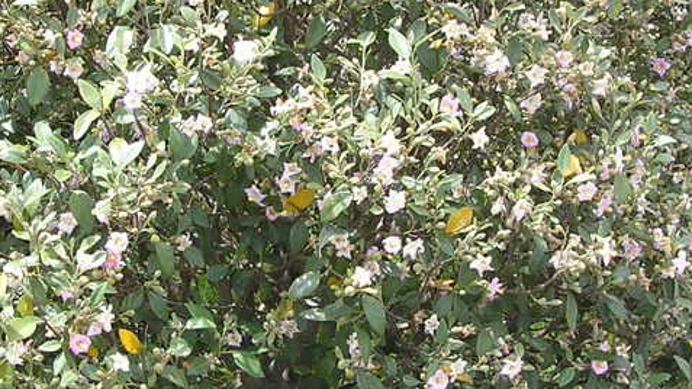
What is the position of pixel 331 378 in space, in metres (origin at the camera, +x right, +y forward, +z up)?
(-0.03, 2.48, -0.35)

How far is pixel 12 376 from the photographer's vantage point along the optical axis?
202 centimetres

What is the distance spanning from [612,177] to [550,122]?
231mm

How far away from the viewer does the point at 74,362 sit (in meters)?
2.06

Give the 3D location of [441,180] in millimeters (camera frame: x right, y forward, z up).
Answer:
(166, 2273, 24)

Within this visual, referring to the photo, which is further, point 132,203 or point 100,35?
point 100,35

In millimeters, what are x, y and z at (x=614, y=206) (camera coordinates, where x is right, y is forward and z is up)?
(504, 2472, -23)

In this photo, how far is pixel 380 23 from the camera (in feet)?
8.29

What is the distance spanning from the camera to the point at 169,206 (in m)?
2.20

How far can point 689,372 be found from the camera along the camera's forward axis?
108 inches

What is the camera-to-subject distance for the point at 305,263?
7.77ft

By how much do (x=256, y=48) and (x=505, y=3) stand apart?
24.3 inches

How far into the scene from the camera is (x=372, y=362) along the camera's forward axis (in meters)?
2.31

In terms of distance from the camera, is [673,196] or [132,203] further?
[673,196]

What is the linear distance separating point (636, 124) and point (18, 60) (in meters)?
1.21

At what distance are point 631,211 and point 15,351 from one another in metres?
1.23

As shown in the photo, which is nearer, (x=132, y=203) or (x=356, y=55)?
(x=132, y=203)

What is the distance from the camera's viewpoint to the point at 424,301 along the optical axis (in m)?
2.40

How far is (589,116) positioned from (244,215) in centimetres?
73

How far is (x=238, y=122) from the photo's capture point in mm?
2183

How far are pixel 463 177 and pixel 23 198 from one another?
31.1 inches
